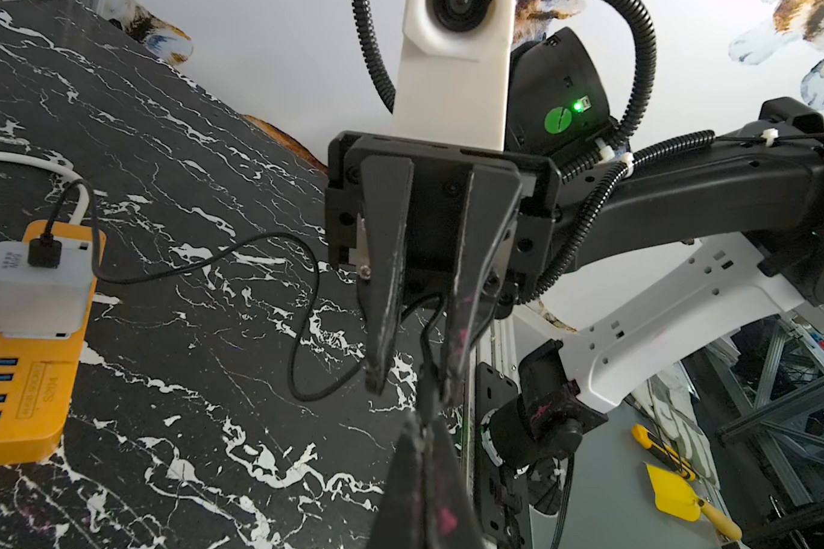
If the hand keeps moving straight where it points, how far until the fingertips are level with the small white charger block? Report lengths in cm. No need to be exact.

14 cm forward.

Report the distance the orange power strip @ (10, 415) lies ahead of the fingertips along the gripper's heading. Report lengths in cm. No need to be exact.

10 cm forward.

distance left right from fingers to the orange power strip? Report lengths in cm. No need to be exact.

Roughly 24 cm to the left for the orange power strip.

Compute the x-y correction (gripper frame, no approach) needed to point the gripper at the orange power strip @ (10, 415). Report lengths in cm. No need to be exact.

The alignment correction needed for the orange power strip @ (10, 415) in the tool frame is 24 cm to the left and 12 cm down.

